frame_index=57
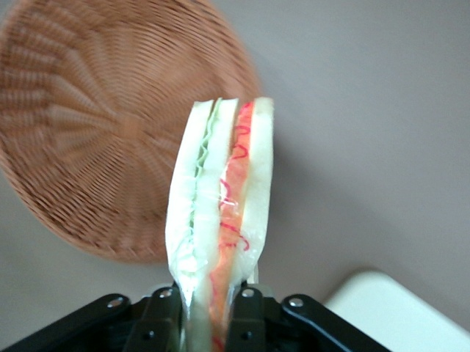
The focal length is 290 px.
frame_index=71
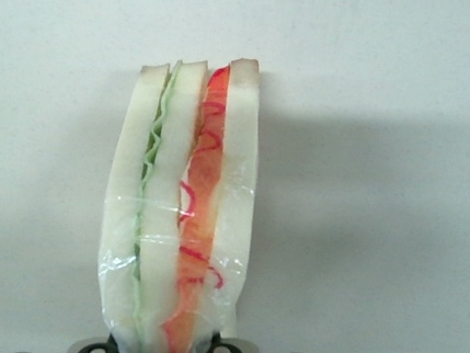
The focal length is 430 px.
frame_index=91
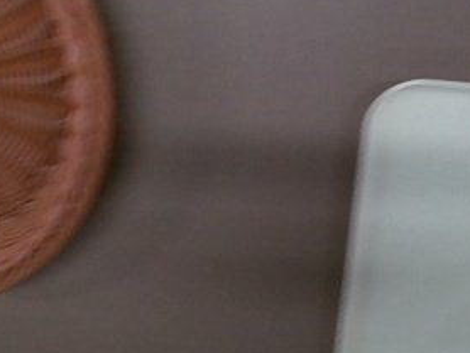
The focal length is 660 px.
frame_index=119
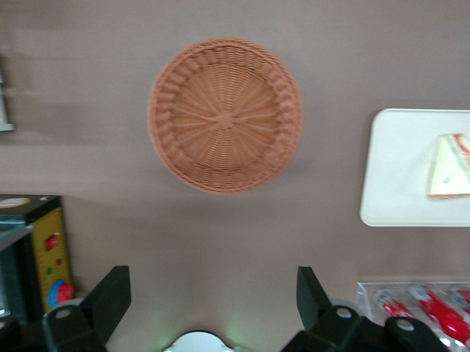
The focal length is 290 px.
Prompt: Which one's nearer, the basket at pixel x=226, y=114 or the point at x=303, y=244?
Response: the basket at pixel x=226, y=114

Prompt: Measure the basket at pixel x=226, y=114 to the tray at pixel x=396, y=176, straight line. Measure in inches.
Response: 15.9 in

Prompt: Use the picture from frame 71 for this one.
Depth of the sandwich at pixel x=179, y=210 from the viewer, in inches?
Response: 4.9 in

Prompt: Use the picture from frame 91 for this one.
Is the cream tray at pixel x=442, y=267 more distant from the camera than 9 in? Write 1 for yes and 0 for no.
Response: 1

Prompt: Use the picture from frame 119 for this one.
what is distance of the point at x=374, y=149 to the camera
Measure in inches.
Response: 24.3 in

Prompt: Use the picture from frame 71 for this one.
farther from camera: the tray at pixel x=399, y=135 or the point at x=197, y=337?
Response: the tray at pixel x=399, y=135

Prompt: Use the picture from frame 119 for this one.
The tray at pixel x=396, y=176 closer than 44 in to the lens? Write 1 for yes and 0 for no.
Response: 1

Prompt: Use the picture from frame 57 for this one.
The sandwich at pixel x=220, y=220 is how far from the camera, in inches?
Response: 4.9 in

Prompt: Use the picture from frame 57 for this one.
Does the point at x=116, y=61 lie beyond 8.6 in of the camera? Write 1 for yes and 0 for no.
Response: 1

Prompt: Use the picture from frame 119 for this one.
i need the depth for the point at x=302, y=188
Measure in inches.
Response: 25.1 in

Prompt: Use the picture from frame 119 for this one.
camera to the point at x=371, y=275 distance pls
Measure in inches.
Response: 27.6 in

